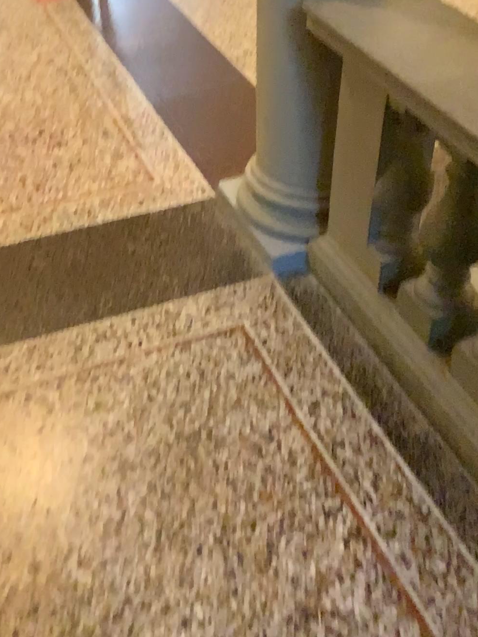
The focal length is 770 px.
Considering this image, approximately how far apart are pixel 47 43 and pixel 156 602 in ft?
11.2

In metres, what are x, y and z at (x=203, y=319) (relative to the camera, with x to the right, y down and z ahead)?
(-0.11, 0.00, 2.43)

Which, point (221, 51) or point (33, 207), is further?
point (221, 51)

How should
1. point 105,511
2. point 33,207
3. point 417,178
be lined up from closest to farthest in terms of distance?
point 105,511 → point 417,178 → point 33,207

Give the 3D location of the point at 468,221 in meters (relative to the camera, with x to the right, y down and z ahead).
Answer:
(0.59, -0.25, 1.96)

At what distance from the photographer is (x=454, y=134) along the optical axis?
60.4 inches

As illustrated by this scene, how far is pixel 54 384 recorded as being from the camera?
88.4 inches

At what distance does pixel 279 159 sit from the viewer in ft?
8.22

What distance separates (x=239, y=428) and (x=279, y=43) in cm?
111

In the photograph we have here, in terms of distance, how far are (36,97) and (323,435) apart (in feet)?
7.91

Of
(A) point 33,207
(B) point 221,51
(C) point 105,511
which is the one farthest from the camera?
(B) point 221,51

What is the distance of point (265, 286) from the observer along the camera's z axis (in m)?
2.55

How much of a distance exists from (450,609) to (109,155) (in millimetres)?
2236

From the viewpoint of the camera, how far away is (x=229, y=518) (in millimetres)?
1903

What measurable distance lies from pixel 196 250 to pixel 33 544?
1.19 m

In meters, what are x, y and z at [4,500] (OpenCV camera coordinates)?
(-0.58, 0.45, 1.95)

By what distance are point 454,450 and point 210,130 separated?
6.33ft

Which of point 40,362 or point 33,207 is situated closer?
point 40,362

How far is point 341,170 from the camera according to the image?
2.20 metres

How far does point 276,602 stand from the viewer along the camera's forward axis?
1743 mm

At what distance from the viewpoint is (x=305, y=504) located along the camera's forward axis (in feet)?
6.32

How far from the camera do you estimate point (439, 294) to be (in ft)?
6.62

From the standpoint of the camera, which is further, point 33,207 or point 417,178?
point 33,207
